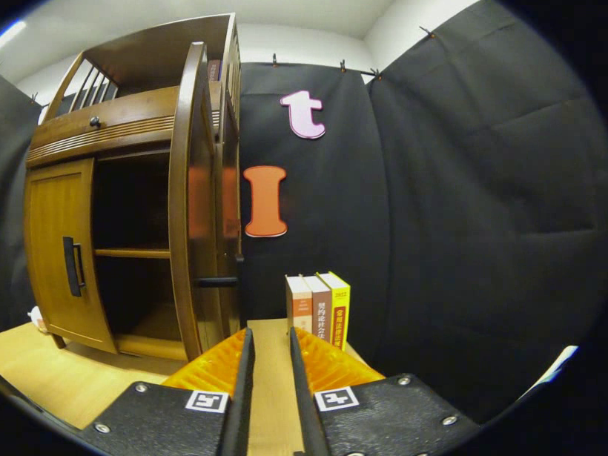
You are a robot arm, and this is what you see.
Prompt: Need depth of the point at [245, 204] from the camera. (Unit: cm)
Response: 94.8

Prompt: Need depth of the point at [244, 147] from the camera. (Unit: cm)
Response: 94.8

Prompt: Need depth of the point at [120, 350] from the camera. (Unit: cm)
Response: 38.5

